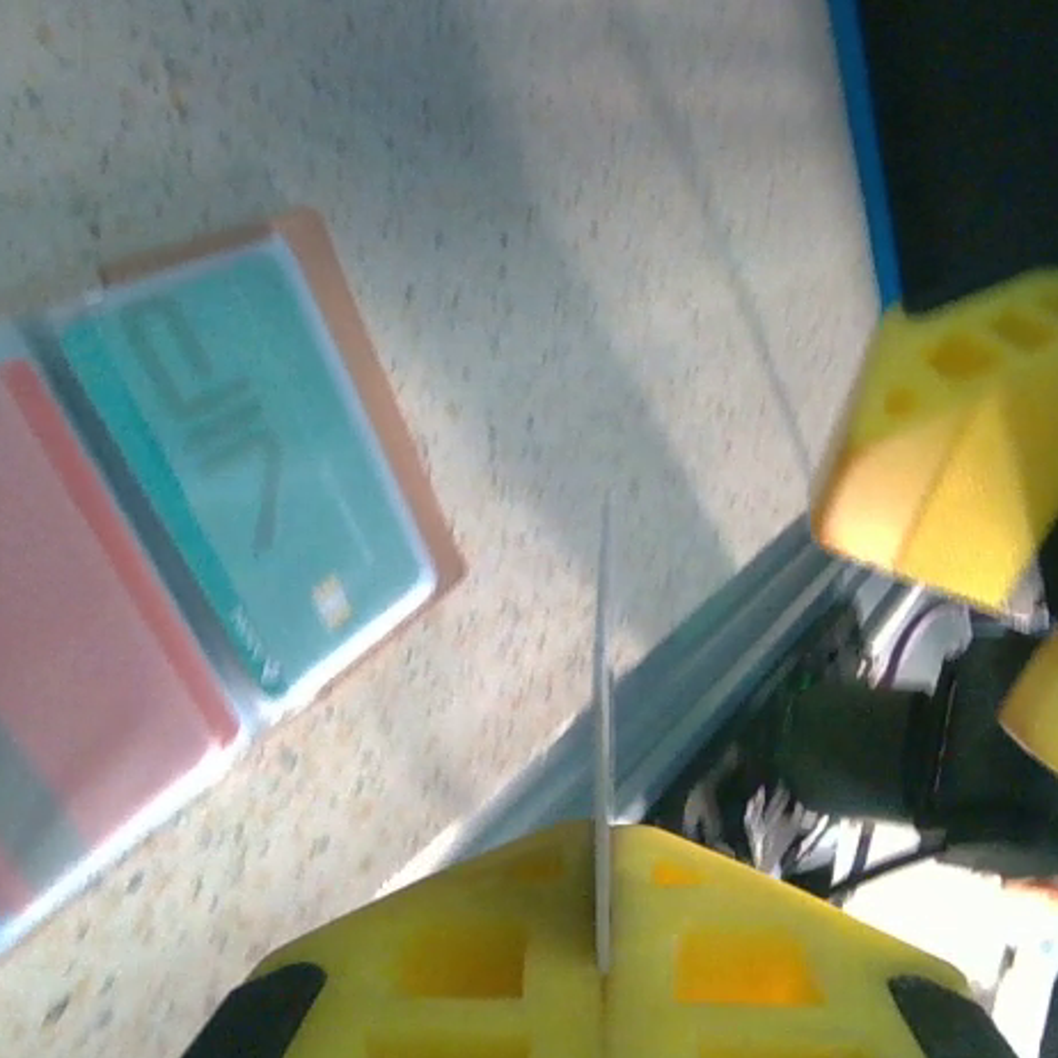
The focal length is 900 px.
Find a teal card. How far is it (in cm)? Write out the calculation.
Pixel: (207, 365)
Endpoints: (159, 275), (372, 641)
Apparent size = √((372 - 159)² + (641 - 275)²) = 423 px
Physical size ≈ 9.4 cm
Distance = focal length × physical size / apparent size = 900 × 9.4 / 423 = 20.0 cm
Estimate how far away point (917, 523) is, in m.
0.128
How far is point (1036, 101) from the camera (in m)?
0.535
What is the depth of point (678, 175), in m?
0.366
